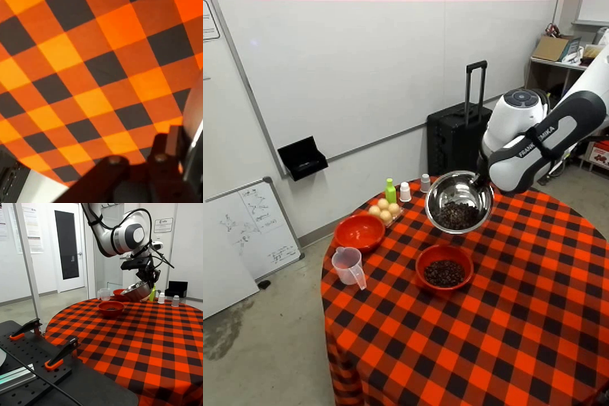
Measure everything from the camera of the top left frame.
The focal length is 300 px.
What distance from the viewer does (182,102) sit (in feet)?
1.25

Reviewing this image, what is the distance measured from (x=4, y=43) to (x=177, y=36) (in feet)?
0.67

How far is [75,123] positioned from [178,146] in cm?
31.8

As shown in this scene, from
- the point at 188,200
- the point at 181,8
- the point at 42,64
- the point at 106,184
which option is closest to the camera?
the point at 188,200

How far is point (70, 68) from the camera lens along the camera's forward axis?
0.38 m

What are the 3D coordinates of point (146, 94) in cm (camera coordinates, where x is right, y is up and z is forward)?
(5.8, 0.9, 38.2)

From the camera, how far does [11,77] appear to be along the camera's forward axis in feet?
1.34

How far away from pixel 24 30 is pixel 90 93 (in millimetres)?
112

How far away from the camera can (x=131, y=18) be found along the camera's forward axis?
317mm

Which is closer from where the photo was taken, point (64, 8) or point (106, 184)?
point (106, 184)

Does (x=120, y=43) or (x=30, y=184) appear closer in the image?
(x=120, y=43)

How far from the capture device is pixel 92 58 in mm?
362

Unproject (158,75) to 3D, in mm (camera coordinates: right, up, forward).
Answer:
(69, 31, 358)

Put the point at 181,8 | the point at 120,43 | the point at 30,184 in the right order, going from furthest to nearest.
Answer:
the point at 30,184, the point at 120,43, the point at 181,8

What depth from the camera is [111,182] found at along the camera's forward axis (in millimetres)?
110

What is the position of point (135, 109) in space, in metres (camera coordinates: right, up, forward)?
(0.046, -0.011, 0.404)

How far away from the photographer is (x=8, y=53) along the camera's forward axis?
381mm

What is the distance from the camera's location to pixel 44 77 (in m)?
0.40

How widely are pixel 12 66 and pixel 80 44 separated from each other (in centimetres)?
10.1

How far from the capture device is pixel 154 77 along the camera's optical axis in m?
0.36

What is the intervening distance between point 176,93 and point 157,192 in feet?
0.95

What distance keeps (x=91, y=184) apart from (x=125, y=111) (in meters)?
0.30
